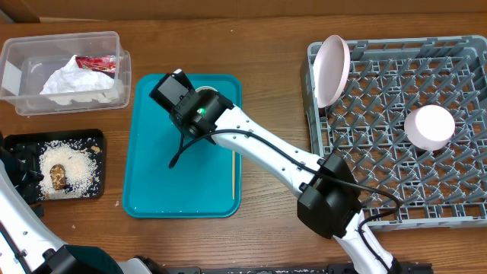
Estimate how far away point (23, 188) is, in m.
0.59
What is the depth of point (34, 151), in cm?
63.2
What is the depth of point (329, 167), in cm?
49.7
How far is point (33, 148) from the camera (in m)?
0.64
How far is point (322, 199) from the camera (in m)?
0.48
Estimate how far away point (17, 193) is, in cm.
45.0
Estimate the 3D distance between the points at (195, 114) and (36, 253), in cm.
29.0
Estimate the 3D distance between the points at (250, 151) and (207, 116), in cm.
9.5
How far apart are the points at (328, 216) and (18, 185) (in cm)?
50.2
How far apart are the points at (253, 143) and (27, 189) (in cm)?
39.7
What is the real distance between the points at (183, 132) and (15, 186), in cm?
31.7
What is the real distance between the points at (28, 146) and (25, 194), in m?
0.10
